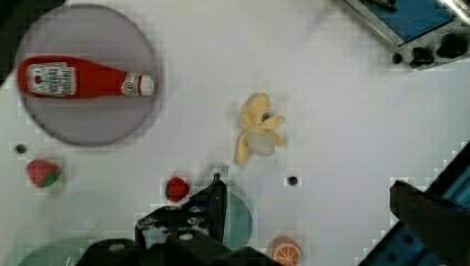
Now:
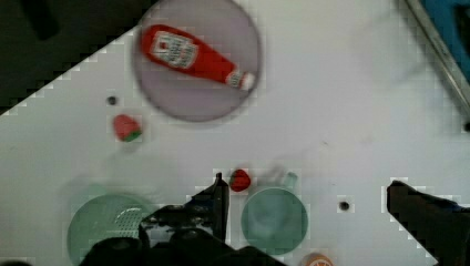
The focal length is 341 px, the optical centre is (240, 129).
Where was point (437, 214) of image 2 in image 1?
on the gripper
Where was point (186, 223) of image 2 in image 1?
on the gripper
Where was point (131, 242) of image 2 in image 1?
on the gripper
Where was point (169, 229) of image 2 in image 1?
on the gripper
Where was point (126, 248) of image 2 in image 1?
on the gripper
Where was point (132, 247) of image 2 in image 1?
on the gripper
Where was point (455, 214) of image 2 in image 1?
on the gripper
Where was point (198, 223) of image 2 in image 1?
on the gripper
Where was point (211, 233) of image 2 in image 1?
on the gripper
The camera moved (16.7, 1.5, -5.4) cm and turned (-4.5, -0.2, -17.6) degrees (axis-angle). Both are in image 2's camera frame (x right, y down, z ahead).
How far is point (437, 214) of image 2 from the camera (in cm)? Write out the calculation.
In image 1: it moves with the camera, so can't triangulate
Depth by eye ≈ 12.9 cm
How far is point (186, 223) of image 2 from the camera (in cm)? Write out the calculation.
In image 1: it moves with the camera, so can't triangulate
Depth by eye ≈ 11.2 cm
